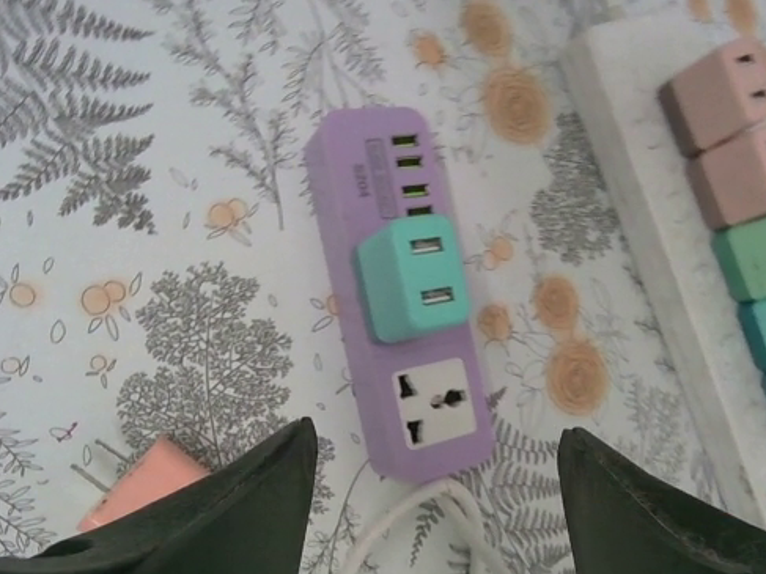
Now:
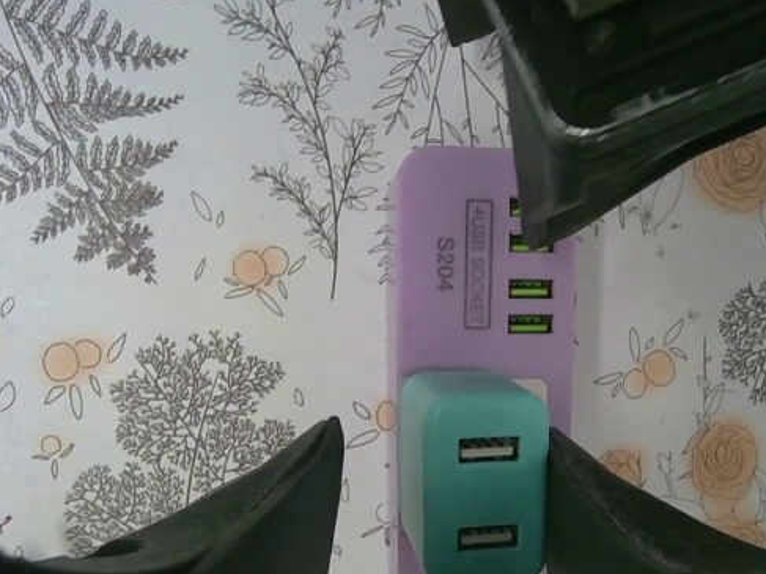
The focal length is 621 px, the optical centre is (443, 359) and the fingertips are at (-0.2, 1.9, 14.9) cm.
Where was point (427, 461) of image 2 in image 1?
[396, 261]
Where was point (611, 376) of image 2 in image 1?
[473, 257]
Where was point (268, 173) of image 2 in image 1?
[221, 150]
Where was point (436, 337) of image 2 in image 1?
[366, 225]
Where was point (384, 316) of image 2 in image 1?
[319, 236]
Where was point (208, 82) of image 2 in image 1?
[167, 94]
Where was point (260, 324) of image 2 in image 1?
[236, 253]
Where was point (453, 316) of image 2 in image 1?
[373, 211]
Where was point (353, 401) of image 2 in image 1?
[309, 298]
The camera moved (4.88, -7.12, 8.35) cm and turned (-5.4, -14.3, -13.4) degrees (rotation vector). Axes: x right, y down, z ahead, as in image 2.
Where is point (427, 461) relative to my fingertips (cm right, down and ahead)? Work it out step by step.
Same point in image 1: (396, 261)
Lens distortion: small
With the camera's turn undone = (396, 261) rotated by (5.4, 14.3, 13.4) degrees = (584, 208)
Disparity in y = 208 - 461 = -253 px
Pixels from centre = 208 - 359 = -151 px
Depth = (focal length * move down - pixels from centre * move ahead) / disparity = (621 * (-7.12) - (-151) * 8.35) / (-253) = (-4421.52 - (-1260.85)) / (-253) = -3160.67 / (-253) = 12.5 cm
Right of the camera = (x - centre x) * depth / focal length = (427 - 443) * 12.5 / 621 = -0.3 cm
Down from the camera = (y - centre y) * depth / focal length = (461 - 359) * 12.5 / 621 = 2.1 cm
Offset = (right, down, depth) - fingertips = (-0.3, 2.1, 12.5) - (-0.2, 1.9, 14.9) = (-0.1, 0.2, -2.4) cm
Between the fingers? maybe
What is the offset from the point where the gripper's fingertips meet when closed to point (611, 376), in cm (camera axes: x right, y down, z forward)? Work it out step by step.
Same point in image 1: (473, 257)
Lens distortion: small
With the camera's turn undone = (473, 257) rotated by (5.4, 14.3, 13.4) degrees = (667, 219)
Disparity in y = 219 - 376 = -157 px
Pixels from centre = 219 - 359 = -140 px
Depth = (focal length * move down - pixels from centre * move ahead) / disparity = (621 * (-7.12) - (-140) * 8.35) / (-157) = (-4421.52 - (-1169)) / (-157) = -3252.52 / (-157) = 20.7 cm
Right of the camera = (x - centre x) * depth / focal length = (611 - 443) * 20.7 / 621 = 5.6 cm
Down from the camera = (y - centre y) * depth / focal length = (376 - 359) * 20.7 / 621 = 0.6 cm
Offset = (right, down, depth) - fingertips = (5.6, 0.6, 20.7) - (-0.2, 1.9, 14.9) = (5.8, -1.3, 5.8) cm
Between the fingers? no
